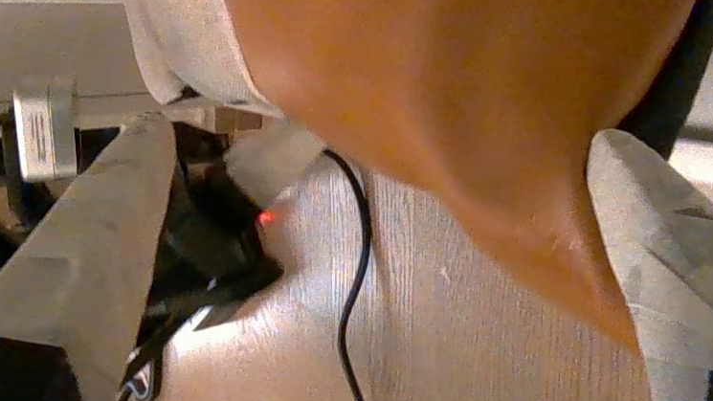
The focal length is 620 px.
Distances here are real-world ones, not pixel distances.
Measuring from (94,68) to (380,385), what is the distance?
395mm

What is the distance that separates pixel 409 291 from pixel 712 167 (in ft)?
1.030

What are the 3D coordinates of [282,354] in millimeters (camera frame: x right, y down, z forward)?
(-92, 189, 761)

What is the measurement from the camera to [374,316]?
1.878 ft

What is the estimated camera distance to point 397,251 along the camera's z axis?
52.4cm

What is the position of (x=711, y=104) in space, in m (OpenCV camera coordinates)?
(0.127, -0.035, 0.227)

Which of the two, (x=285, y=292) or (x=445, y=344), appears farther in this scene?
(x=285, y=292)

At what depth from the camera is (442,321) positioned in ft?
1.606

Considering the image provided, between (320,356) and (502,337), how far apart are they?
287 millimetres

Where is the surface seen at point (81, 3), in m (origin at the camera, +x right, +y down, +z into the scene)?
(-0.249, -0.178, 0.537)

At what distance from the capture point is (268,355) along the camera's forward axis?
2.618 ft

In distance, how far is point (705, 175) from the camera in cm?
23.4

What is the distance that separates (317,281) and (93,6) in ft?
1.144

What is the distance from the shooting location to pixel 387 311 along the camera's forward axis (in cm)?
55.3

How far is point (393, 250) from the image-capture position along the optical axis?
20.83 inches

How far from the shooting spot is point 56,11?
0.527 m

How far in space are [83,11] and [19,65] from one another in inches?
2.95

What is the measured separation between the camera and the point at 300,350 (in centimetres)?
71.6

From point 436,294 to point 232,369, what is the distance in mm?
538
